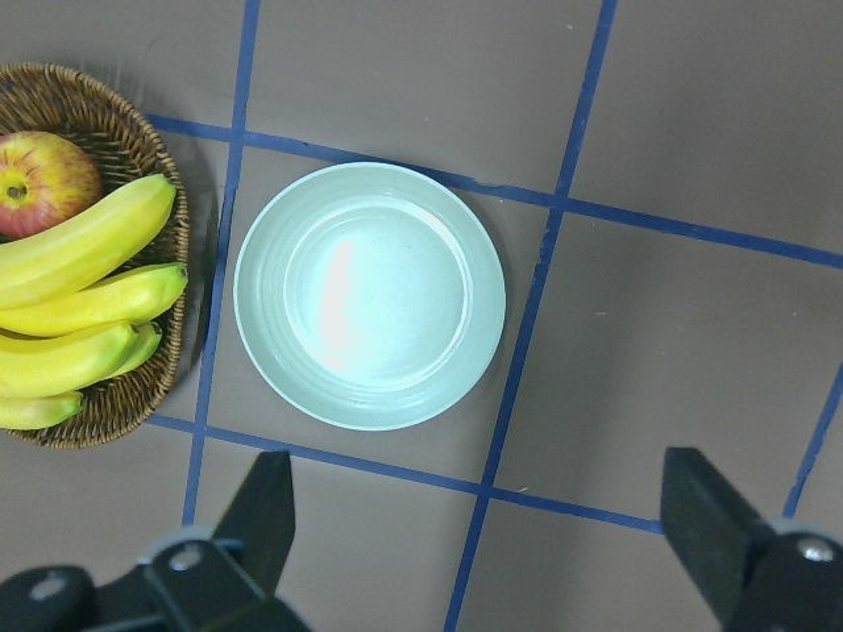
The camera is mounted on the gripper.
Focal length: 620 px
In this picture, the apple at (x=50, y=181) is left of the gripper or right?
Left
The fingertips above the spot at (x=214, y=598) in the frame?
Yes
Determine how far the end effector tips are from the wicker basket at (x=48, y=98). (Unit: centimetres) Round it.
43 cm
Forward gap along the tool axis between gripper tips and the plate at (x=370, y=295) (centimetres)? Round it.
30 cm
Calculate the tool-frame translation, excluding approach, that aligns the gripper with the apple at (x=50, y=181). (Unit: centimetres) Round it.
26 cm left, 7 cm up
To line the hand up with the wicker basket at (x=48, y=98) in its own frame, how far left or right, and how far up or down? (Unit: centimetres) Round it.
29 cm left, 13 cm up
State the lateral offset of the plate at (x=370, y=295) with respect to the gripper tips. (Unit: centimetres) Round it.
6 cm left
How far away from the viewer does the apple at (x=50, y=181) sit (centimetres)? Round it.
39 cm
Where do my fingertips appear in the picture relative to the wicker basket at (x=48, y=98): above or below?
Below
